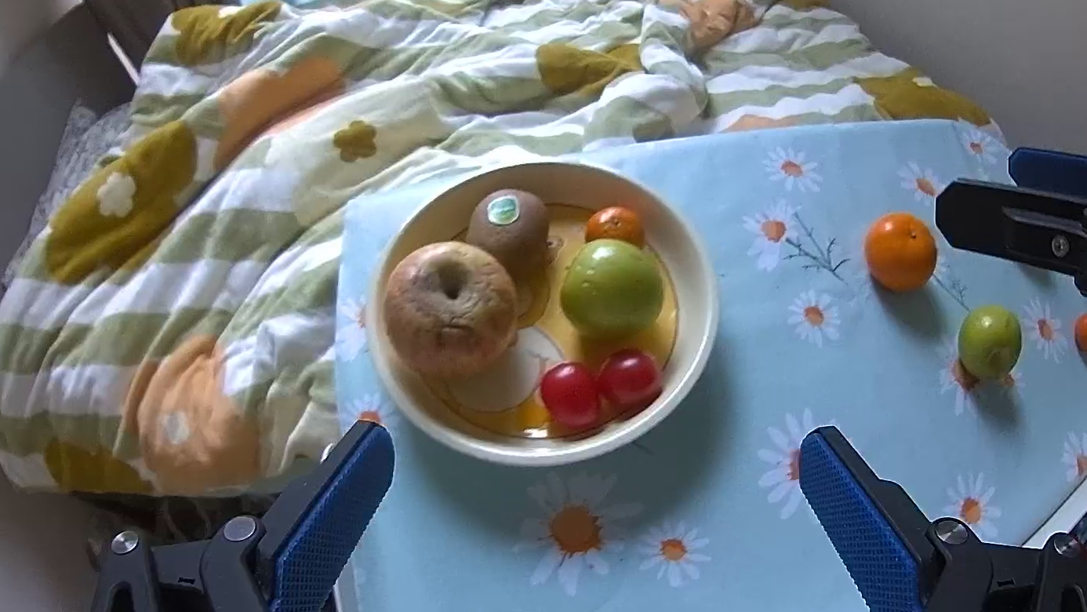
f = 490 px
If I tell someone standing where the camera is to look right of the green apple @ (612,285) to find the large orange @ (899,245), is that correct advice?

yes

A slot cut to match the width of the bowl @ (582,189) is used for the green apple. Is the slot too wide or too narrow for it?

too wide

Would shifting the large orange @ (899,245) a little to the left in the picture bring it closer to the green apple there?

yes

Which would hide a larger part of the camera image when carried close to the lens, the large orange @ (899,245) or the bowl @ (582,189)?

the bowl

